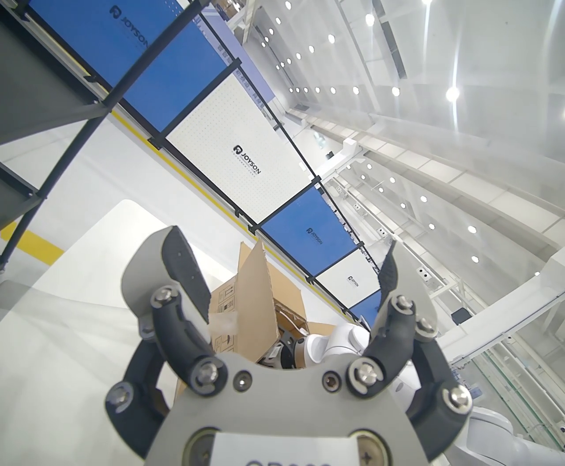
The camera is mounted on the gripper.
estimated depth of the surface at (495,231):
5.6 m
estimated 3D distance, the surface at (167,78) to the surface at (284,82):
7.7 m
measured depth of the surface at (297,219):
3.0 m
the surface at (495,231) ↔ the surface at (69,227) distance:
8.4 m
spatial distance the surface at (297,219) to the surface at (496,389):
8.2 m
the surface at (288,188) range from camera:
2.7 m
